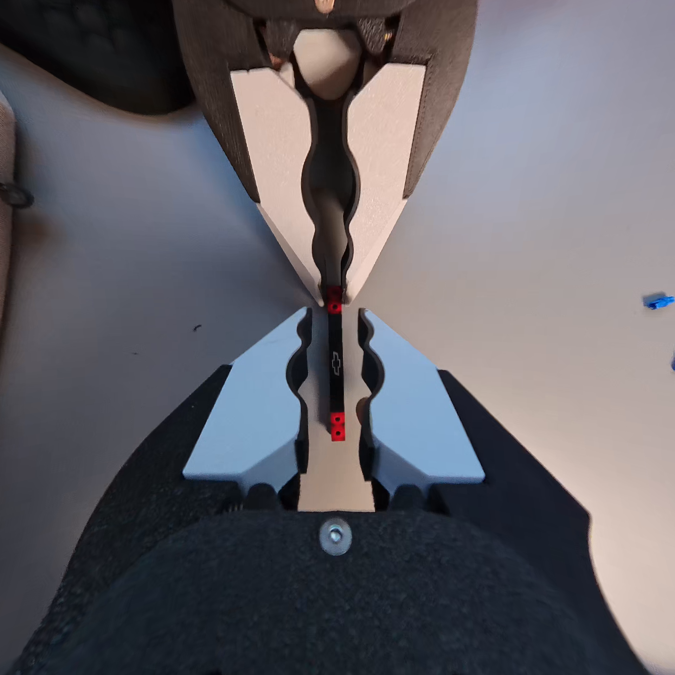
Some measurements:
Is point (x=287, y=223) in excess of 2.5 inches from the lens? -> yes
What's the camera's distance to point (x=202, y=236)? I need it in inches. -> about 6.6 inches
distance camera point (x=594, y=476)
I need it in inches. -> about 6.9 inches
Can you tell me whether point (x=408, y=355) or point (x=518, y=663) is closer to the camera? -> point (x=518, y=663)
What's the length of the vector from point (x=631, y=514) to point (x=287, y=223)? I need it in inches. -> about 10.5 inches
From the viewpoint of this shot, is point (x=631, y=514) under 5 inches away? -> no
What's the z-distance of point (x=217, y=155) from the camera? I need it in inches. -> about 6.6 inches
